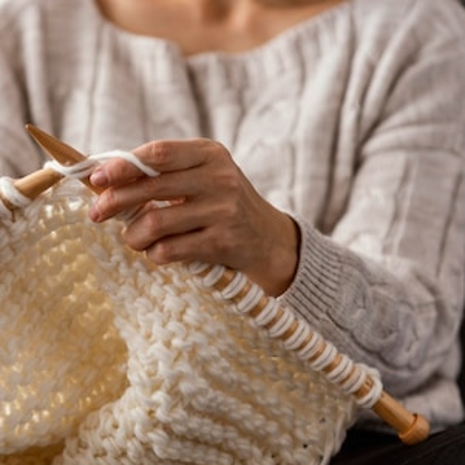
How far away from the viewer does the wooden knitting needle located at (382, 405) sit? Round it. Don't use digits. One hundred six centimetres.
